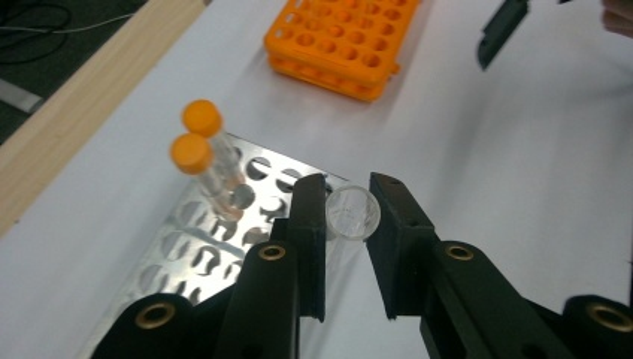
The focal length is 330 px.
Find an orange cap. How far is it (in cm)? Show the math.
Location: (200, 114)
Endpoints: (189, 105), (216, 132)
Size in pixels = √((216 - 189)² + (132 - 105)²) = 38 px
True size ≈ 2.1 cm
Depth = focal length × true size / size in pixels = 330 × 2.1 / 38 = 18.2 cm
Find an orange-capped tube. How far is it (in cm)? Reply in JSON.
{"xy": [191, 153], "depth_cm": 17.3}
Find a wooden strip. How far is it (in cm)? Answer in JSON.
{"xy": [58, 130], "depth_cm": 34.9}
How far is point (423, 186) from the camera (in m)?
0.304
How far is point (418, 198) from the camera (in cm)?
29.9
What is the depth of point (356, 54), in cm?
30.8
